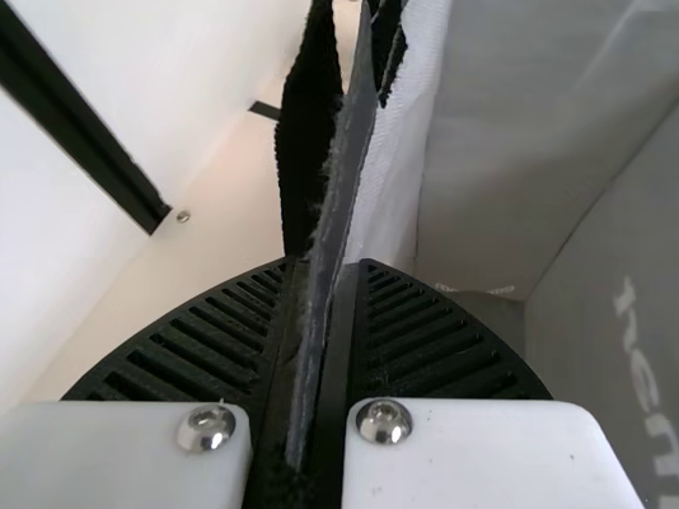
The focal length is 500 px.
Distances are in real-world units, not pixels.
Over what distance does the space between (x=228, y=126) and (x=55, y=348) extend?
29.5 centimetres

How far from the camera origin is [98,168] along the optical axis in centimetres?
44.5

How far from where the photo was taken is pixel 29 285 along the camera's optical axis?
0.438 meters

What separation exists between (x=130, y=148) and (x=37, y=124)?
0.312ft

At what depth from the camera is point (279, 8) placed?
1.861 feet

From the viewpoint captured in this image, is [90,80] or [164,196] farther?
[164,196]

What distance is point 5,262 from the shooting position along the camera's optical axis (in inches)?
16.06

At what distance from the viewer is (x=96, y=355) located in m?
0.499

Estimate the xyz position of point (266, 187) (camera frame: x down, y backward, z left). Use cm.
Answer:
(-7.5, -55.5, 8.1)

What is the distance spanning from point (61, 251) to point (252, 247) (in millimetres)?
175

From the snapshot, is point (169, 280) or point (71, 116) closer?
point (71, 116)

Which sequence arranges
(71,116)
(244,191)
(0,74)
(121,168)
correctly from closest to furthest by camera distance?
(0,74), (71,116), (121,168), (244,191)

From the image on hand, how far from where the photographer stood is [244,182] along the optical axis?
56.1 cm

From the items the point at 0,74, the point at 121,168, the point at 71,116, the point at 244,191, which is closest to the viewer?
the point at 0,74

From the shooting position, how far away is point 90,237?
1.558 feet

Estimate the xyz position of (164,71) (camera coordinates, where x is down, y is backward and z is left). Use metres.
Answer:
(-0.171, -0.462, 0.164)

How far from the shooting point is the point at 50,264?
1.469 ft

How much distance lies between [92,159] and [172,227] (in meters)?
0.128

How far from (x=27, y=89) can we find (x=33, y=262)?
149 mm

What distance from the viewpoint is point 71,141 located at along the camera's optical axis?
41.0cm

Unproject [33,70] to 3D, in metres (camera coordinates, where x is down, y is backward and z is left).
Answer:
(-0.132, -0.355, 0.219)

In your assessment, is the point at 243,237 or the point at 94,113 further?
the point at 243,237
